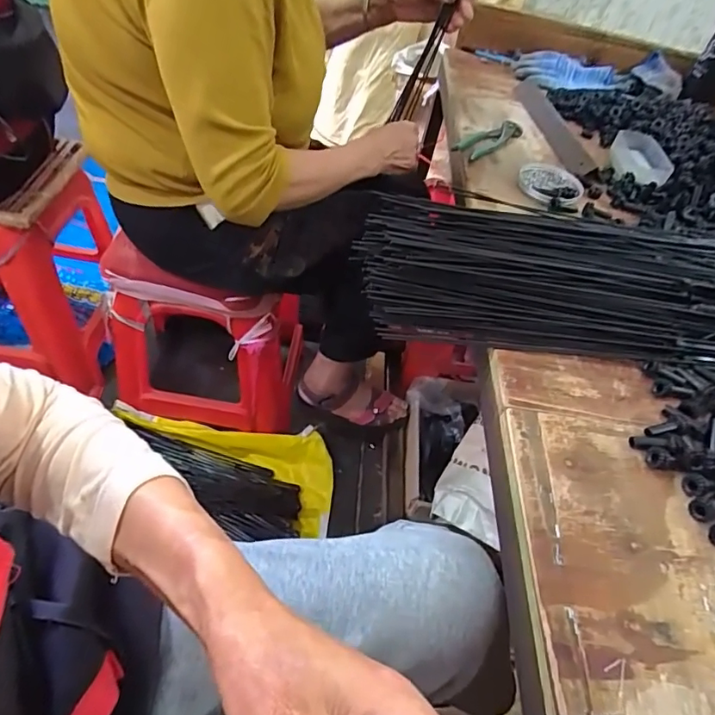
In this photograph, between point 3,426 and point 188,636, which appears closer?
point 3,426

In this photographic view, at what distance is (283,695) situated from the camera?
19.5cm

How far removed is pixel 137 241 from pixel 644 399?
748 mm

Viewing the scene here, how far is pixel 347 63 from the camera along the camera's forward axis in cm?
181.3

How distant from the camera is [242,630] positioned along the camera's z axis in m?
0.218

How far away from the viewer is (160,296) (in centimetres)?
90.8

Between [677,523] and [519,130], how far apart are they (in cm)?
63.5

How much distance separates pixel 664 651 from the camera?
0.337m

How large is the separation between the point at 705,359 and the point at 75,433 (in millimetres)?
555

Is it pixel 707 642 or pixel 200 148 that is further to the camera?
pixel 200 148

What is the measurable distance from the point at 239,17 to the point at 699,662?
0.702 metres

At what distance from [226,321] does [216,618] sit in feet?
2.467

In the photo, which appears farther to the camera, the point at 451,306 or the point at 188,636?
the point at 451,306

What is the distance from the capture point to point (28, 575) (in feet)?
1.269

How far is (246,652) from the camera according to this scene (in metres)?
0.209

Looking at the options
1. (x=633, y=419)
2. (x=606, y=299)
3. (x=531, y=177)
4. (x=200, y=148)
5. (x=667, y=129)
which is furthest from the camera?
(x=667, y=129)

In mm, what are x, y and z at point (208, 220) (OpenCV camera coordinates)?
(-221, -202, 758)

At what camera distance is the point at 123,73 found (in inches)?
24.28

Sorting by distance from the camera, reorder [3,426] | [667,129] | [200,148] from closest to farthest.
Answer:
[3,426] → [200,148] → [667,129]

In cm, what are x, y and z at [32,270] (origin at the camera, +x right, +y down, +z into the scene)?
(-63.7, -17.1, 100.5)

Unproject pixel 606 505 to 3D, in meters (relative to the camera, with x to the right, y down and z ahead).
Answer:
(0.195, 0.116, 0.402)

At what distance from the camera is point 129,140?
69.3 centimetres

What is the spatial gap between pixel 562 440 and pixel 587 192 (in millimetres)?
434
